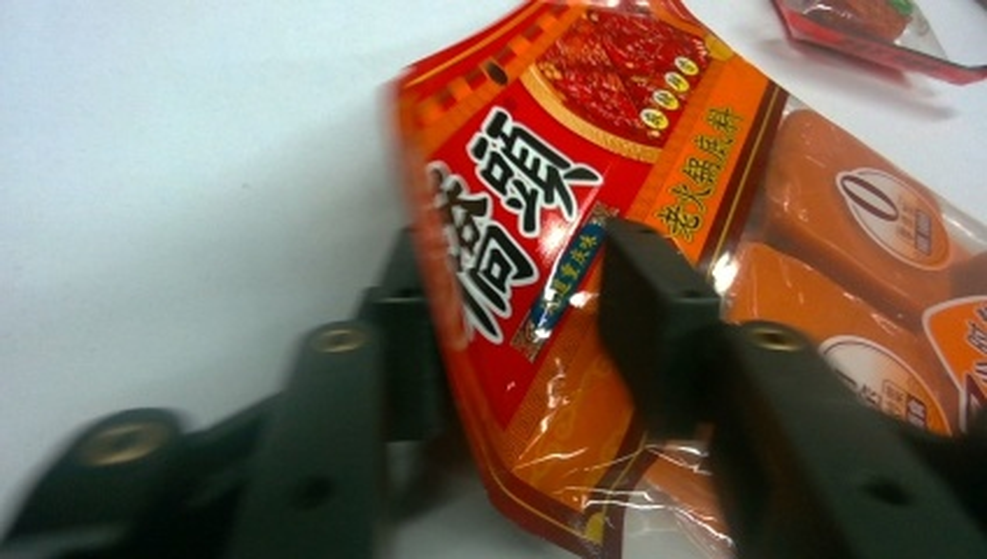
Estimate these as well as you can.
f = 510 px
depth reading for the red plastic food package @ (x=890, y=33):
22.2 cm
